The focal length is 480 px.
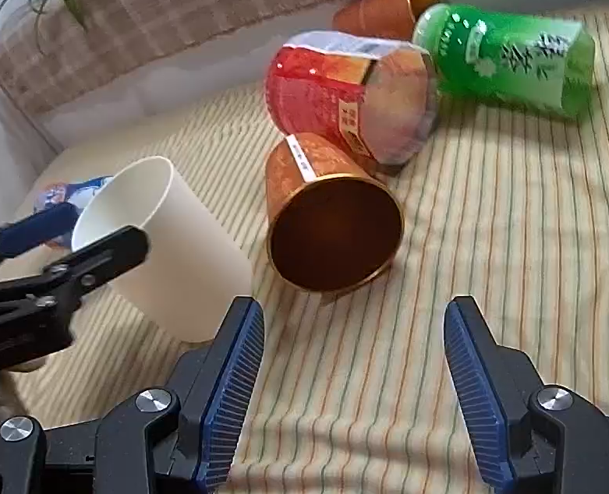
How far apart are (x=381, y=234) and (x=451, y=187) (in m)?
0.057

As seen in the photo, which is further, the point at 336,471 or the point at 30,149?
the point at 30,149

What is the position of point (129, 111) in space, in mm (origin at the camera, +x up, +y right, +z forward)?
(173, -236, 591)

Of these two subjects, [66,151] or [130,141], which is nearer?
[130,141]

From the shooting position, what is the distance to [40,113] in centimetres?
63.4

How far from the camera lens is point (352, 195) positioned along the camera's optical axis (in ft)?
0.882

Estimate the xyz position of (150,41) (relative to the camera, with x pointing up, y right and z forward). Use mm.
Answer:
(224, -178, 484)

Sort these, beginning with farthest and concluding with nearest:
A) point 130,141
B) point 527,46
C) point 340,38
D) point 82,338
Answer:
point 130,141
point 82,338
point 340,38
point 527,46

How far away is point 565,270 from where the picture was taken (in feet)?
0.686

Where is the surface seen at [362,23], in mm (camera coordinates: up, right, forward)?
(187, 46, 370)

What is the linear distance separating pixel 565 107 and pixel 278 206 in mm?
179

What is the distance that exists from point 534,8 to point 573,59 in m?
0.160

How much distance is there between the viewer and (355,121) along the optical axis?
0.270 metres

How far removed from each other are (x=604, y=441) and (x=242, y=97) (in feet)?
1.547

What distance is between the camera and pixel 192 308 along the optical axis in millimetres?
265

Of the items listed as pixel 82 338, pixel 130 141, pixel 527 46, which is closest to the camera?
pixel 527 46

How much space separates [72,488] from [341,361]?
182 millimetres

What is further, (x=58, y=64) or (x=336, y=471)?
(x=58, y=64)

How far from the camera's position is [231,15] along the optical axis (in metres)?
0.438

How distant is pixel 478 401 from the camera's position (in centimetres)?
8.5

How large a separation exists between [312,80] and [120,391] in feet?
0.780

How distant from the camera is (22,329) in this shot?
15.5 centimetres

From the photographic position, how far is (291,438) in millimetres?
222
